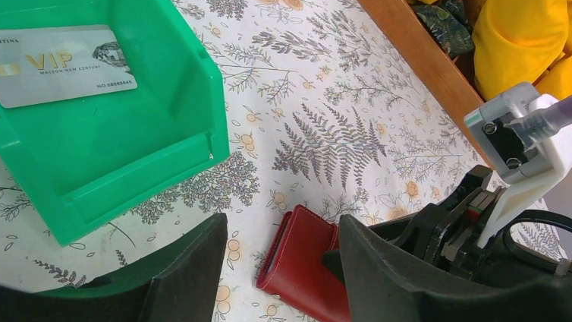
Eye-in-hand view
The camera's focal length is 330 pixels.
<question>If a vertical crop line were drawn between the grey credit card at x=48, y=64 and the wallet, which side, right or left, should you keep to retain the wallet?</question>
<answer>right</answer>
<question>Which side edge of the image is the grey credit card at x=48, y=64 close to, right or left?</question>
<answer>left</answer>
